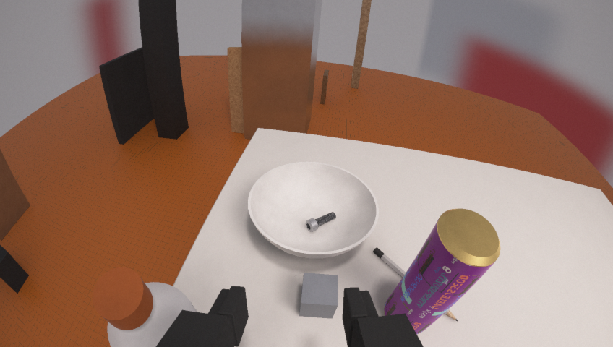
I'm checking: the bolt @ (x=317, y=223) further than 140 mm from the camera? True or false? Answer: true
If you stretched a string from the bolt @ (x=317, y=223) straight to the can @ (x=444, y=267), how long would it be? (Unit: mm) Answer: 178
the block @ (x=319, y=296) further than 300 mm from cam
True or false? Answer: false
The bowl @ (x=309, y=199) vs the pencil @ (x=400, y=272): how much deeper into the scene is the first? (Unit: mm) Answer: 86
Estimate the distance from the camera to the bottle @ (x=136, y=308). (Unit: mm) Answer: 93
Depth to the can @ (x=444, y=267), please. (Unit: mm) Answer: 152
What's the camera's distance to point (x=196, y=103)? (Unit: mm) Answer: 2612
